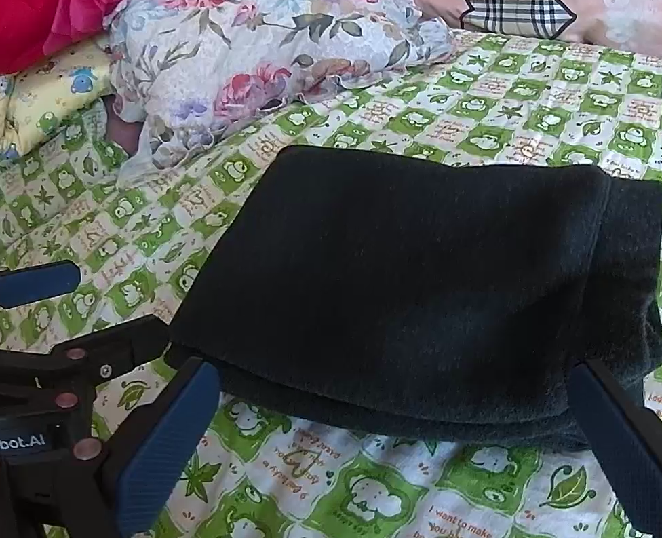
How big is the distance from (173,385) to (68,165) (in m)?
0.477

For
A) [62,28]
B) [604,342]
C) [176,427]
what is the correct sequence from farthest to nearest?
1. [62,28]
2. [604,342]
3. [176,427]

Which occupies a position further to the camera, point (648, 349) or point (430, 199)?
point (430, 199)

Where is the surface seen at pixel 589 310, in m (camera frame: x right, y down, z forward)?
(0.095, 0.017, 0.133)

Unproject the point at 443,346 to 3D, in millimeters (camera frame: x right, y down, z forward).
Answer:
(42, 30, 154)

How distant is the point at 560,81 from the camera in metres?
0.347

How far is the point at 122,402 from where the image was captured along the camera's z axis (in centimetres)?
23.6

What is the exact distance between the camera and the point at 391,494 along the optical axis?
168 mm

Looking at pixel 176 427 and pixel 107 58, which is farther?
pixel 107 58

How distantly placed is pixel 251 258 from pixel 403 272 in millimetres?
86

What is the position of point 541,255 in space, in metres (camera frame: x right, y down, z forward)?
(0.083, -0.005, 0.149)

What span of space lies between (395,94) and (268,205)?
0.820 ft

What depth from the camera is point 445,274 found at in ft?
0.550

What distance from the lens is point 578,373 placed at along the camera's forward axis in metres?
0.096

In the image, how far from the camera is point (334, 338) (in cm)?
17.6

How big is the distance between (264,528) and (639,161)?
36.2cm

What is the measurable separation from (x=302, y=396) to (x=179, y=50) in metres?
0.401

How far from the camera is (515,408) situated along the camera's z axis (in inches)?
5.12

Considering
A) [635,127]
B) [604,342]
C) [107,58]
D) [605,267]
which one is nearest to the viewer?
[604,342]

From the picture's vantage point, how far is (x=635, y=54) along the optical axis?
31.7cm

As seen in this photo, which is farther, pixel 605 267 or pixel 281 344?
pixel 281 344

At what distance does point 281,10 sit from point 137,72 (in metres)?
0.186

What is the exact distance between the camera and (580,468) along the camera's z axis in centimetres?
15.0
